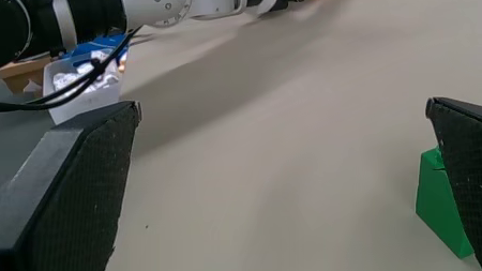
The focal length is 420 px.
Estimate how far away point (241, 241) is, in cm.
20.8
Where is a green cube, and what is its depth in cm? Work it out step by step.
Location: (435, 206)
Endpoints: (420, 162), (451, 250)
Span in pixels = sqrt((451 - 420)**2 + (250 - 162)**2) = 93 px
Actual span ~ 4.2 cm
Distance = focal length * actual span / span in pixels = 420 * 4.2 / 93 = 19.0 cm
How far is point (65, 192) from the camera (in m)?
0.064
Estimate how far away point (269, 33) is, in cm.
43.9
